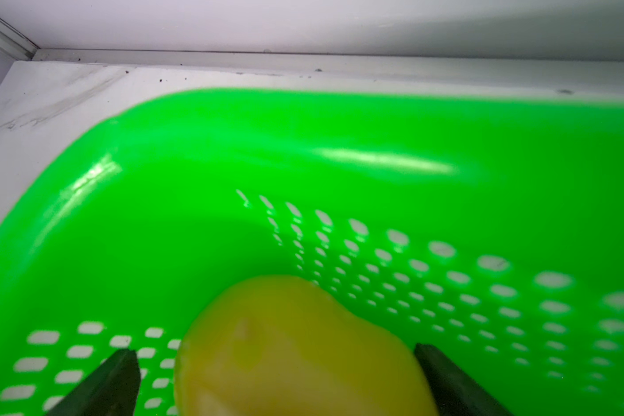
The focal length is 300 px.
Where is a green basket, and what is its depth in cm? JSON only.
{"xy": [139, 217], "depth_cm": 9.0}
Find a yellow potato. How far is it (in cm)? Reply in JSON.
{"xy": [301, 386], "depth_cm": 7.9}
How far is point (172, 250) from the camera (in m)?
0.100
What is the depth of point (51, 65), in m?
0.375
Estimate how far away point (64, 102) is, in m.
0.324
